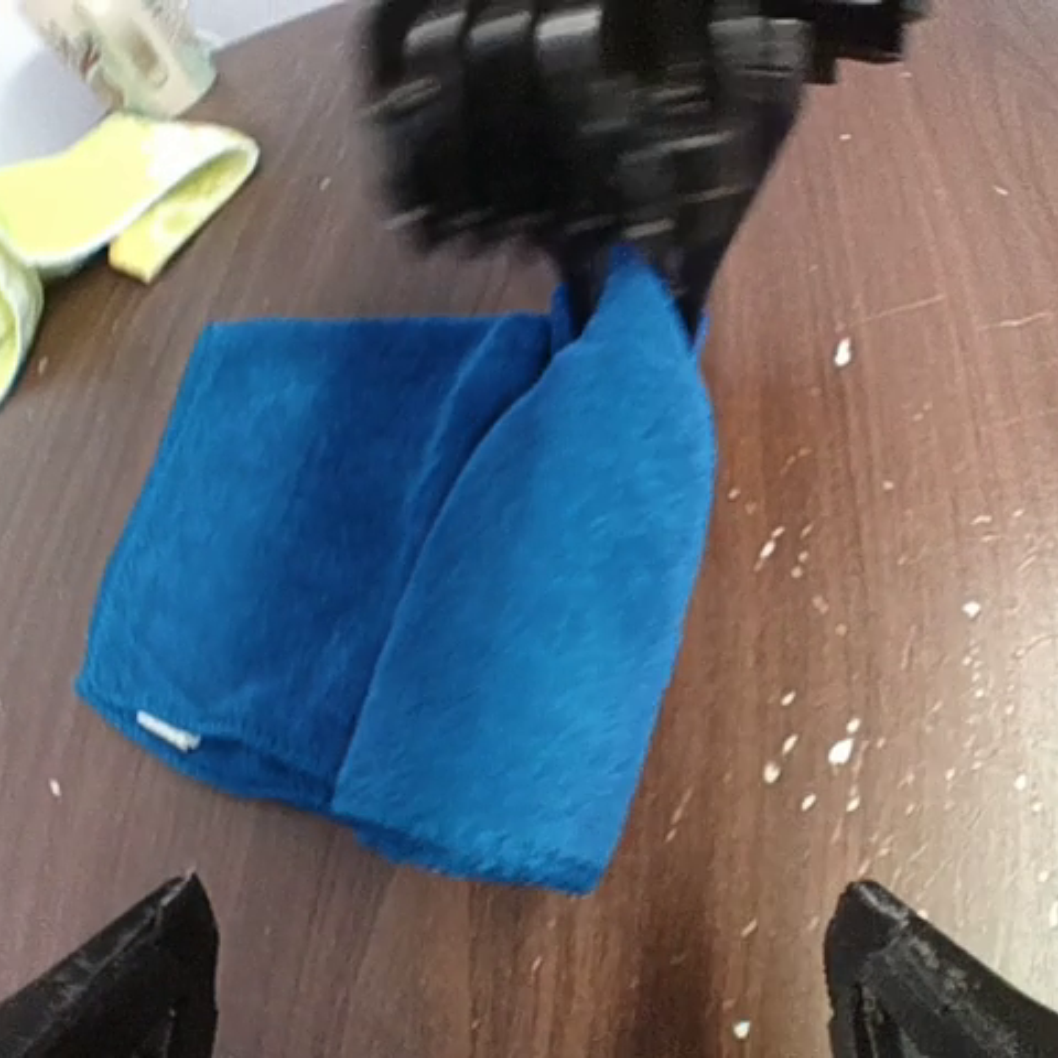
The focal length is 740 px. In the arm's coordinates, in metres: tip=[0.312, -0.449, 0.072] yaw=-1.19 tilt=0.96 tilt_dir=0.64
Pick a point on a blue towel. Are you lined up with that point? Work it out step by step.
Blue towel: pixel (369, 585)
Spot straight below the gripper: (612, 927)
Offset right in the picture ≈ -0.058 m
Offset up in the picture ≈ 0.084 m
Picture right, in the arm's axes = (cos(yaw), sin(yaw)) = (cos(-1.19), sin(-1.19)) = (0.372, -0.928)
Picture up, in the arm's axes = (-sin(yaw), cos(yaw)) = (0.928, 0.372)
Move = offset right · picture right + offset up · picture up = -0.058 · (0.372, -0.928) + 0.084 · (0.928, 0.372) = (0.056, 0.085) m
New position = tip + move = (0.312, -0.449) + (0.056, 0.085) = (0.368, -0.364) m
Distance to move = √(0.056² + 0.085²) = 0.102 m
Lined up (within 0.02 m)? 0.102 ≥ 0.02, so no
